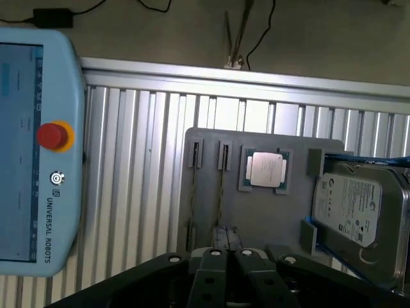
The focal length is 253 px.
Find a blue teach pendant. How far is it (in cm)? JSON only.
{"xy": [32, 154], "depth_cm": 30.1}
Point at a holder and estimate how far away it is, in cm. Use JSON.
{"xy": [268, 218], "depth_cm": 33.1}
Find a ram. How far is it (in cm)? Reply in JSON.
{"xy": [221, 195], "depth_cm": 32.6}
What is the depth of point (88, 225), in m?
0.341
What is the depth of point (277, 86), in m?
0.337
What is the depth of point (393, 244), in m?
0.190
